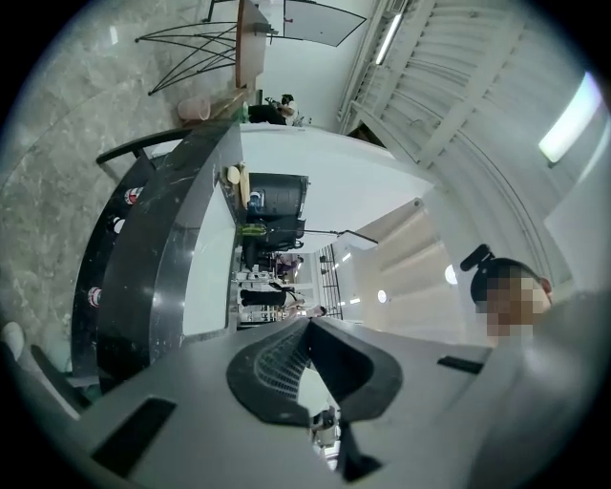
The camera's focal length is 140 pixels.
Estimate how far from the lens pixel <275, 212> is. 5.5 ft
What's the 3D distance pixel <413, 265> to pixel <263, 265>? 16.9 ft
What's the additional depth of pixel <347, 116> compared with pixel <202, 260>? 8.9 ft
